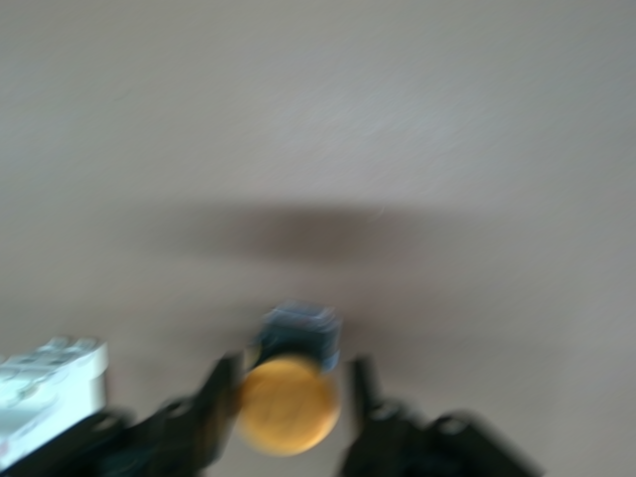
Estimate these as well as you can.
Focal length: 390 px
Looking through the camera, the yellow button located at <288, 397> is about 13.7 cm away.
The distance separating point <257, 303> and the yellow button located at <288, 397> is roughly 8.8 cm.
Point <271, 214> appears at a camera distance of 21.1 cm.
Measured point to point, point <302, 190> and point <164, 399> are 15.2 cm apart.
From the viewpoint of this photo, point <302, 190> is 20.8 cm away.
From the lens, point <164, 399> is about 23.2 cm away.
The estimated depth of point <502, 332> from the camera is 21.2 cm.
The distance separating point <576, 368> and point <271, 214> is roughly 19.0 cm.
